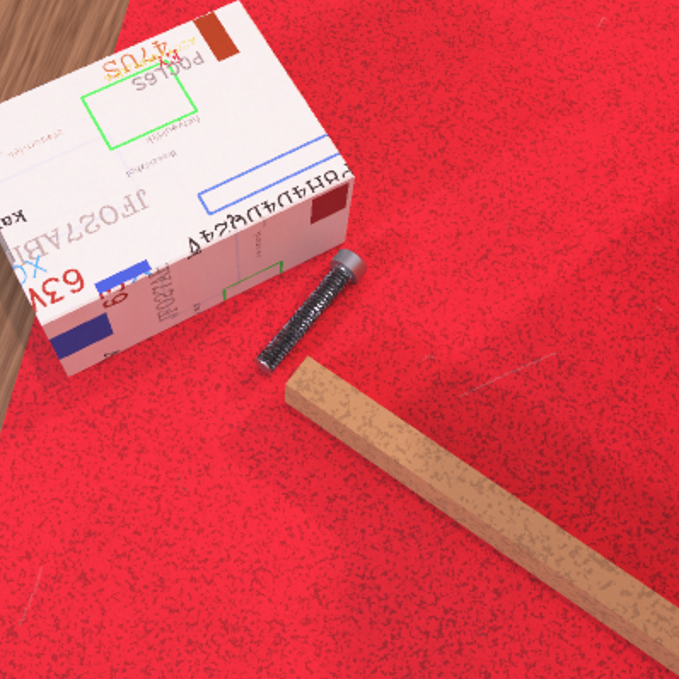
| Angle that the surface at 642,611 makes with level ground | 0° |
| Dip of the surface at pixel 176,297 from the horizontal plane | 90° |
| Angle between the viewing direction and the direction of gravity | 22° |
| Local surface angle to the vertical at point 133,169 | 90° |
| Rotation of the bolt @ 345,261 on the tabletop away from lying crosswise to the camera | 53° |
